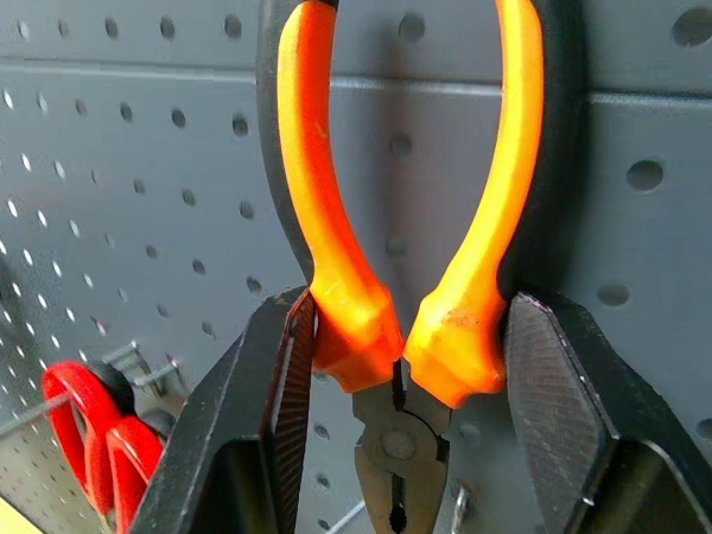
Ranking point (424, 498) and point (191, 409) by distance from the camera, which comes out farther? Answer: point (424, 498)
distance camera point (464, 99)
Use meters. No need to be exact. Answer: 0.09
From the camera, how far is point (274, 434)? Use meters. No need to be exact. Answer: 0.06
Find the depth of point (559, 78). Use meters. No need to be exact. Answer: 0.07
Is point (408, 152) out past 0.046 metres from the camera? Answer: Yes.
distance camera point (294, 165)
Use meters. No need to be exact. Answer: 0.08
